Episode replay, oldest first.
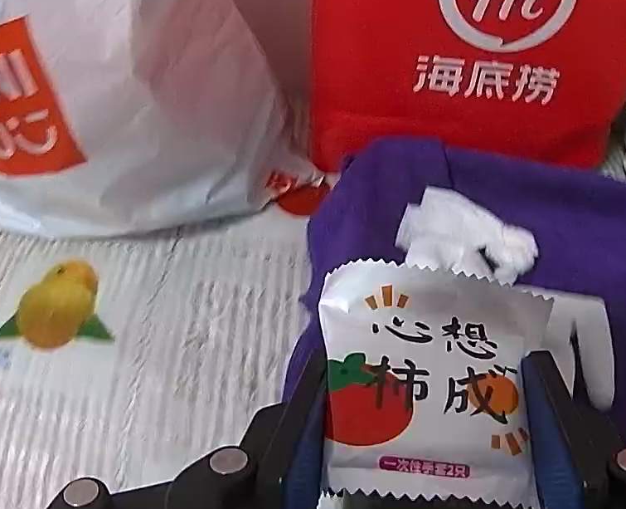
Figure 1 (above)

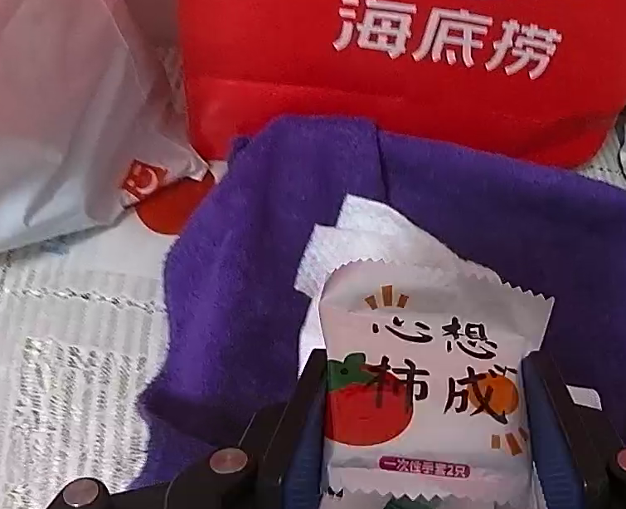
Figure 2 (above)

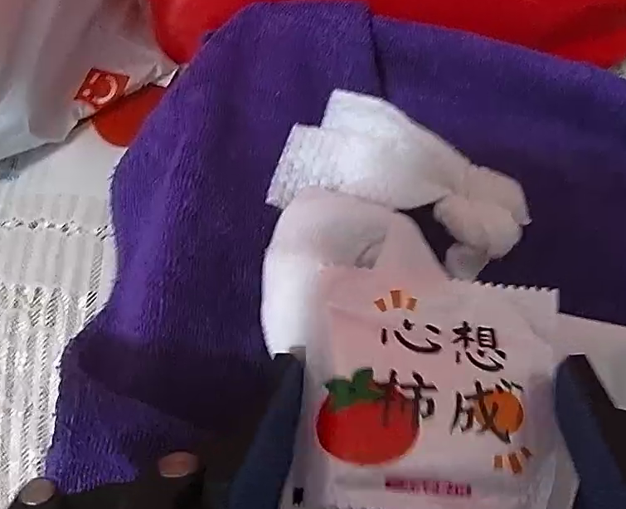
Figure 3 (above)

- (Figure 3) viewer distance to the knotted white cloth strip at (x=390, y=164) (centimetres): 17.0
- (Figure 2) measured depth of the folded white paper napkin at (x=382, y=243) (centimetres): 21.4
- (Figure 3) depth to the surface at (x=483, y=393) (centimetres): 11.4
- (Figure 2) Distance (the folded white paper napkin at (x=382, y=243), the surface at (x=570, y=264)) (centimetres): 10.7
